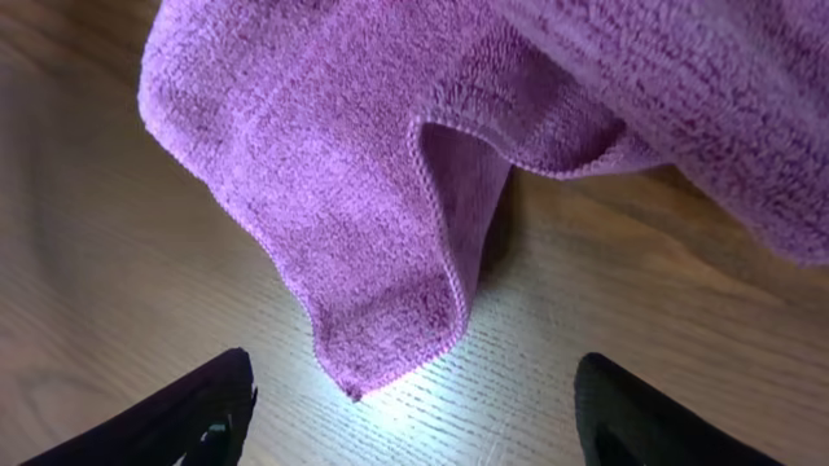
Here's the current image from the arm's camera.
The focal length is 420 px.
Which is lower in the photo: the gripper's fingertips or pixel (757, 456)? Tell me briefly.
In the photo, pixel (757, 456) appears lower than the gripper's fingertips.

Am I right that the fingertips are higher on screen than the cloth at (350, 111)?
No.

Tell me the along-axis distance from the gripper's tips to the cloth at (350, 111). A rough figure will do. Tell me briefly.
Estimated 0.10 metres.

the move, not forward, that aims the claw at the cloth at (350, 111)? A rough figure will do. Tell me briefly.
I'd say 0.02 metres left and 0.05 metres up.

